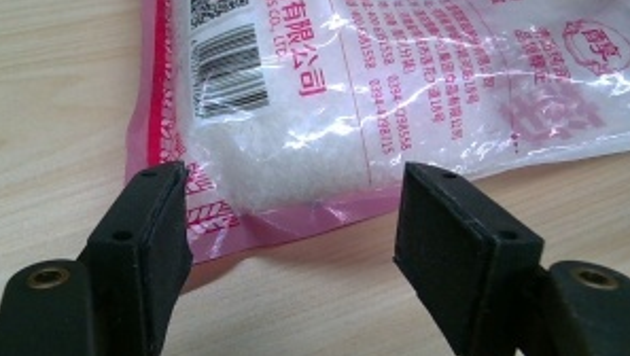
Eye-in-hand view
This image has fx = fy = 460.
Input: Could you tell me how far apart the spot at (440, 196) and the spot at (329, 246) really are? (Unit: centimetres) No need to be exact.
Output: Estimated: 6 cm.
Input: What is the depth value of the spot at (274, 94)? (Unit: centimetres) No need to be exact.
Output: I'd estimate 13 cm.
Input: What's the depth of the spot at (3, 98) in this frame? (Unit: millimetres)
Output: I'd say 156 mm.
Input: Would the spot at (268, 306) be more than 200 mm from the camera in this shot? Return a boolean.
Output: false
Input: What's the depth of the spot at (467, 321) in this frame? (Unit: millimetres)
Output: Estimated at 83 mm.
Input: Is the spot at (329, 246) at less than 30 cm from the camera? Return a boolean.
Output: true
